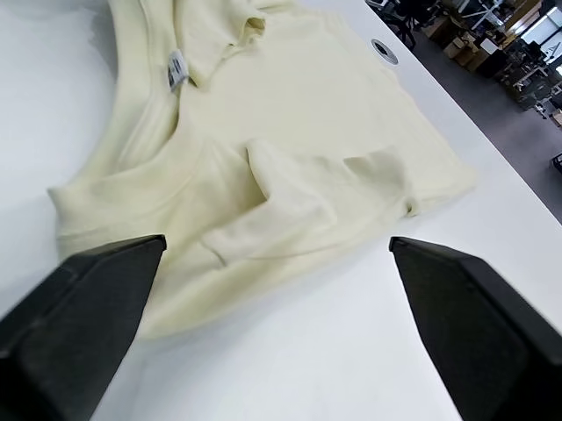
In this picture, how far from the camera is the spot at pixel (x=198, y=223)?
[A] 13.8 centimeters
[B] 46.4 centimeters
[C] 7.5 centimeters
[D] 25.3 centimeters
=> A
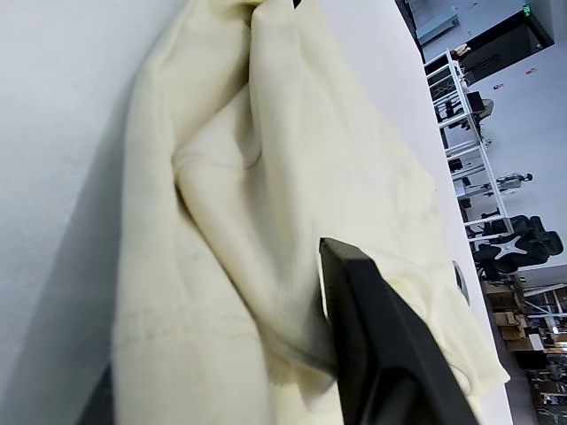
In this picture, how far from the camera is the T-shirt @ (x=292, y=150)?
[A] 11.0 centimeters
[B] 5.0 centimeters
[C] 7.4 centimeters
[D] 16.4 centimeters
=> A
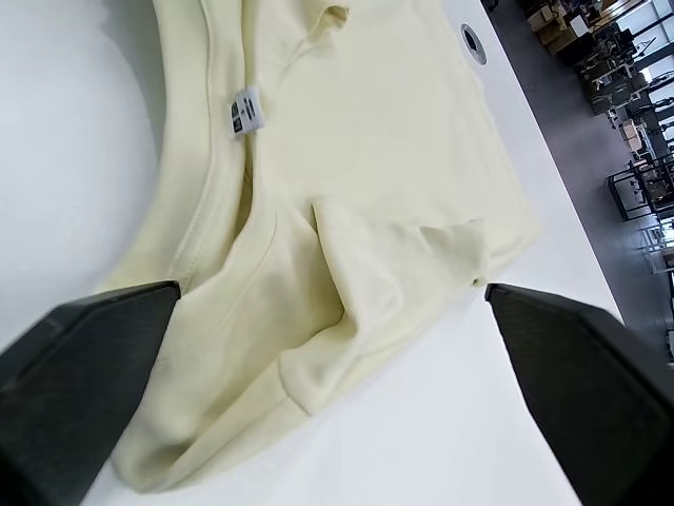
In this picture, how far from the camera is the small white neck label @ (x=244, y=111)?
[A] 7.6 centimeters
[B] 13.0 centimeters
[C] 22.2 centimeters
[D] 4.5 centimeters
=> B
